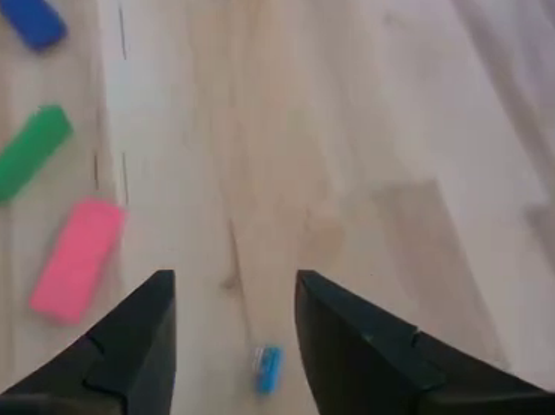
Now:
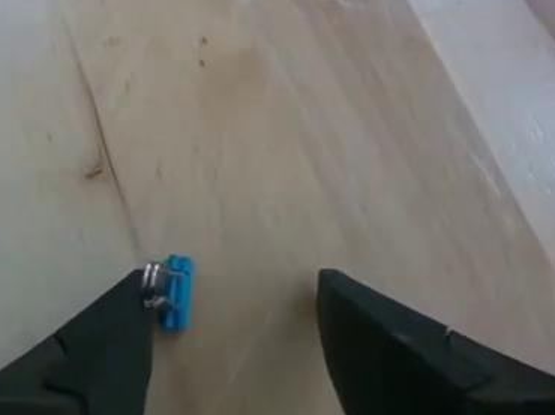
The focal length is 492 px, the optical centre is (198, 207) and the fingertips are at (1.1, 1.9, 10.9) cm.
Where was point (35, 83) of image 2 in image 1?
[201, 221]
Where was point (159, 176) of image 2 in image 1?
[269, 294]
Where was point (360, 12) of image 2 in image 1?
[415, 216]
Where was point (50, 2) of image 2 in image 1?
[217, 171]
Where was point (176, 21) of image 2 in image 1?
[293, 197]
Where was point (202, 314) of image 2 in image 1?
[283, 384]
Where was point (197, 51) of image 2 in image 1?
[304, 218]
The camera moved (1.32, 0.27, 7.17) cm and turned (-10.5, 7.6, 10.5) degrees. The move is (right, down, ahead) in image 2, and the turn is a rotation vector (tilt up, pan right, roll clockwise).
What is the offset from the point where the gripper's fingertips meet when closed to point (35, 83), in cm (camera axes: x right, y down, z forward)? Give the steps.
Same point in image 1: (201, 221)
Lens distortion: small
With the camera's turn undone = (201, 221) rotated by (10.5, -7.6, -10.5) degrees = (129, 136)
Disparity in x = 129 - 35 = 94 px
Pixels from centre = 129 - 198 = -69 px
Depth = (focal length · move right - pixels from centre · move ahead) / disparity = (492 · 1.32 - (-69) · 7.17) / 94 = (649.44 - (-494.73)) / 94 = 1144.17 / 94 = 12.2 cm
Right of the camera = (x - centre x) · depth / focal length = (35 - 198) · 12.2 / 492 = -4.0 cm
Down from the camera = (y - centre y) · depth / focal length = (83 - 207) · 12.2 / 492 = -3.1 cm
From the fingertips = (right, down, depth) - fingertips = (-4.0, -3.1, 12.2) - (1.1, 1.9, 10.9) = (-5.1, -5.0, 1.3) cm
Between the fingers? no
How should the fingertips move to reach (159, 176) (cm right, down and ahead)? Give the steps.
Same point in image 1: (269, 294)
Lens distortion: small
With the camera's turn undone = (269, 294) rotated by (10.5, -7.6, -10.5) degrees = (209, 195)
Disparity in x = 209 - 159 = 50 px
Pixels from centre = 209 - 198 = 11 px
Depth = (focal length · move right - pixels from centre · move ahead) / disparity = (492 · 1.32 - 11 · 7.17) / 50 = (649.44 - 78.87) / 50 = 570.57 / 50 = 11.4 cm
Right of the camera = (x - centre x) · depth / focal length = (159 - 198) · 11.4 / 492 = -0.9 cm
Down from the camera = (y - centre y) · depth / focal length = (176 - 207) · 11.4 / 492 = -0.7 cm
From the fingertips = (right, down, depth) - fingertips = (-0.9, -0.7, 11.4) - (1.1, 1.9, 10.9) = (-2.0, -2.6, 0.5) cm
Between the fingers? no
